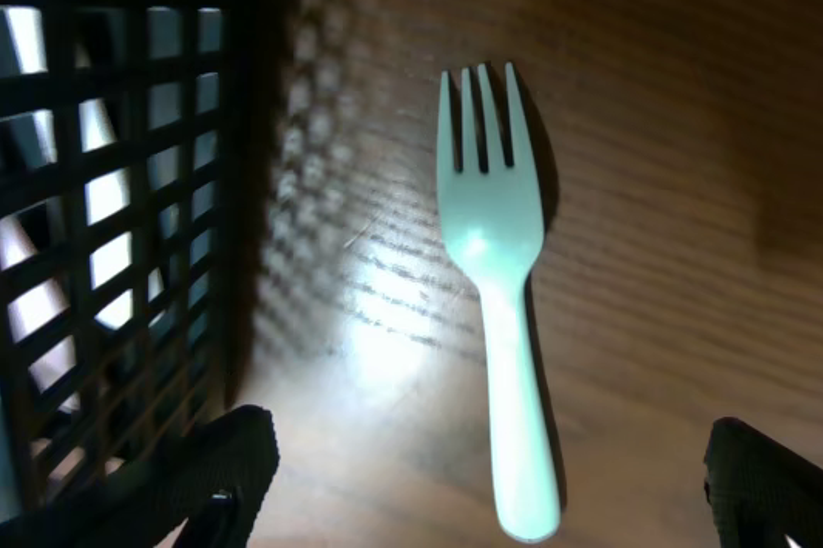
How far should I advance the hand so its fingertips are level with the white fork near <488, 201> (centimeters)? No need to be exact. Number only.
5
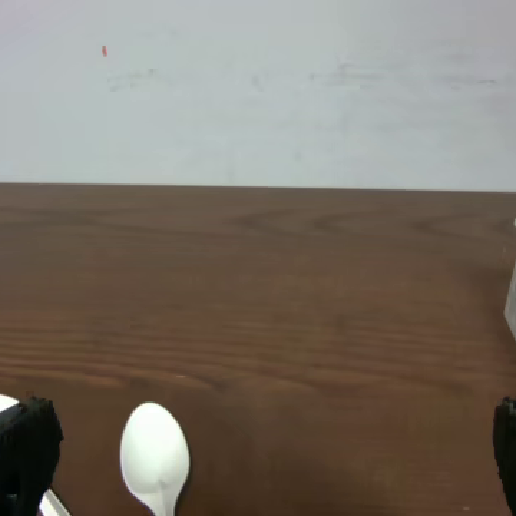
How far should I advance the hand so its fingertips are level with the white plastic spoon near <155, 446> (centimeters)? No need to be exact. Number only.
12
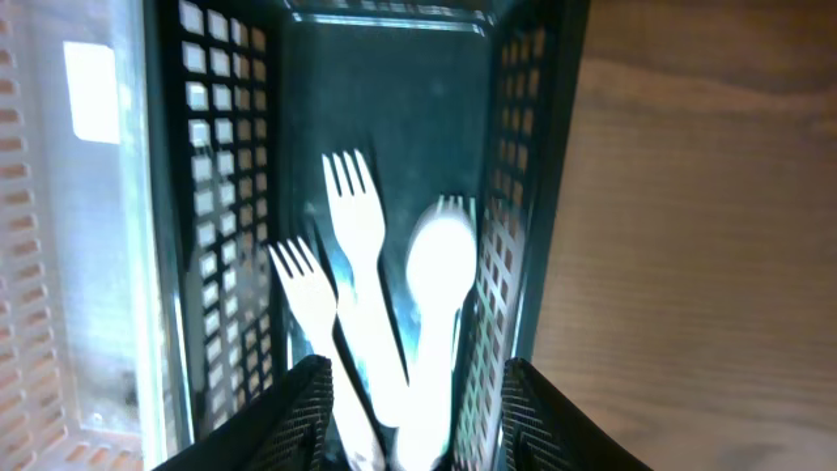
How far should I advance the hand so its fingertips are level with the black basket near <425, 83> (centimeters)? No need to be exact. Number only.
14
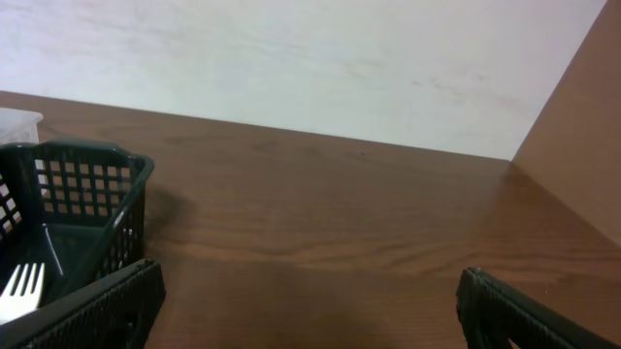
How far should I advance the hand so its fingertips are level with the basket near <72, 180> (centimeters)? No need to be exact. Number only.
20
